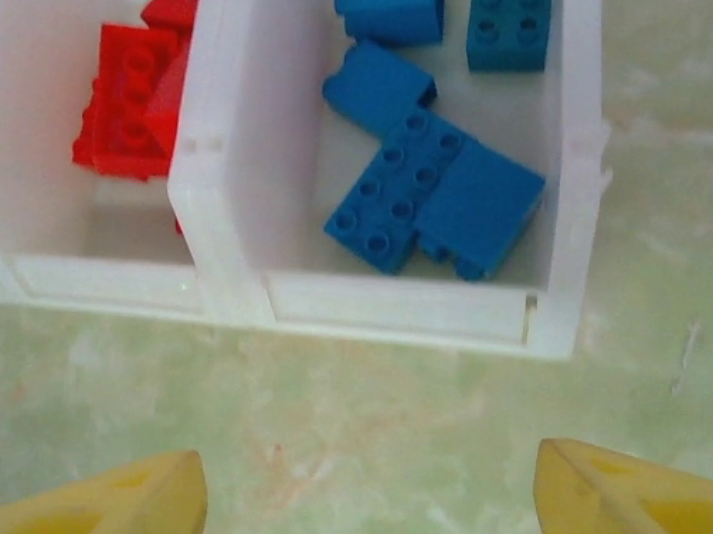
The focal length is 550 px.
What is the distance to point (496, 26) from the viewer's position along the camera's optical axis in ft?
0.706

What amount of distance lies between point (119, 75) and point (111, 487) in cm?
20.8

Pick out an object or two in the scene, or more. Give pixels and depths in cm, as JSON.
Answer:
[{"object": "blue bricks", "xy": [433, 189], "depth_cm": 21.1}, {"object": "red bricks", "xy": [136, 98], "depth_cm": 23.5}, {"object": "bin divider", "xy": [219, 128], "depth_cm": 17.8}]

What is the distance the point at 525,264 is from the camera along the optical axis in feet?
0.703

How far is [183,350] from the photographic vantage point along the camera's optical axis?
0.841 feet

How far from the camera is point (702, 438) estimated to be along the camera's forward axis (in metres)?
0.194

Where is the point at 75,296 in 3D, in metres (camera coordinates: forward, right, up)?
(0.235, -0.120, -0.013)

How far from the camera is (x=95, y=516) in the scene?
2.77 inches

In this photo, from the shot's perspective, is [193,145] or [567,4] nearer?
[567,4]

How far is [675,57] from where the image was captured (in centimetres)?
21.9

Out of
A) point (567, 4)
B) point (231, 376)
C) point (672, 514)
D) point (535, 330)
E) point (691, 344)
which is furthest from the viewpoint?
point (231, 376)

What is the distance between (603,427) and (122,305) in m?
0.195

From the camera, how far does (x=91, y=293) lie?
0.231 m

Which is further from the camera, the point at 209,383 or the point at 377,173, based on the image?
the point at 209,383

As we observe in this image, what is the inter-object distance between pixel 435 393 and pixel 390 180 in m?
0.087

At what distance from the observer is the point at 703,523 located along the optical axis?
0.071 meters

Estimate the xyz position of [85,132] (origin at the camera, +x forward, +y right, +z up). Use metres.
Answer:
(0.266, -0.132, 0.066)

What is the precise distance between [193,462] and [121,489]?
0.015m
